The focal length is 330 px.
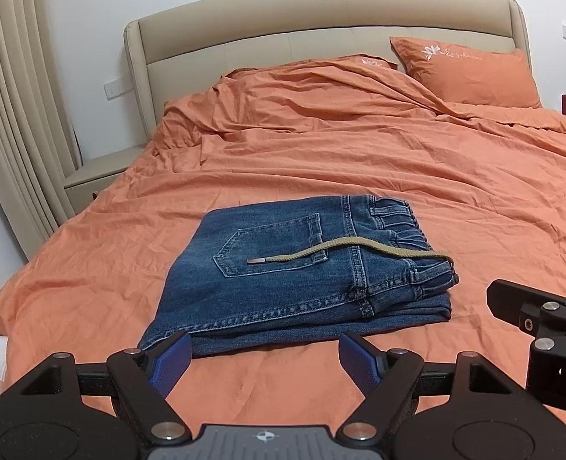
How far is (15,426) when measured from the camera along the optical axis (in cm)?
4.2

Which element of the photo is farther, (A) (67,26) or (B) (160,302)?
(A) (67,26)

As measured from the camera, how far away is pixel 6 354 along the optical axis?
28.1 cm

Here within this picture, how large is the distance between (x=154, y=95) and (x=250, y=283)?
1332 mm

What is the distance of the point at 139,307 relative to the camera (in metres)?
0.372

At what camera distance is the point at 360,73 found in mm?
1017

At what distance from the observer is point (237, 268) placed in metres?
0.373

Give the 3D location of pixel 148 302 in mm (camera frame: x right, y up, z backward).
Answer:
(-169, -89, -378)

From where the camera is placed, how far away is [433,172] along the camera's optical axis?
1.976 ft

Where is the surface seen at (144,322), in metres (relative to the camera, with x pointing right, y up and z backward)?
(-0.163, -0.107, -0.349)

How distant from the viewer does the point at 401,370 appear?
0.082 m

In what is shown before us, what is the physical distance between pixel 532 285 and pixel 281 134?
28.75 inches

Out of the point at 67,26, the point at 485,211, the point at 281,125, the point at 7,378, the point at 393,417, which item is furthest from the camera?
the point at 67,26

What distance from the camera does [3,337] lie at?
0.325 metres

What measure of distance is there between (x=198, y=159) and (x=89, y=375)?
2.779 feet

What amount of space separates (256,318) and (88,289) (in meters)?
0.273

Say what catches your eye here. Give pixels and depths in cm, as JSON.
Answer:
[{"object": "tan drawstring", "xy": [359, 242], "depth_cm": 35.2}, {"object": "orange bed sheet", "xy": [416, 185], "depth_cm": 55.8}, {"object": "beige headboard", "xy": [307, 19], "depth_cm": 118.5}, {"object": "orange pillow", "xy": [469, 73], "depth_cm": 102.8}, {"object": "nightstand", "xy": [102, 176], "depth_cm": 129.9}]

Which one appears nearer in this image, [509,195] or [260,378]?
[260,378]
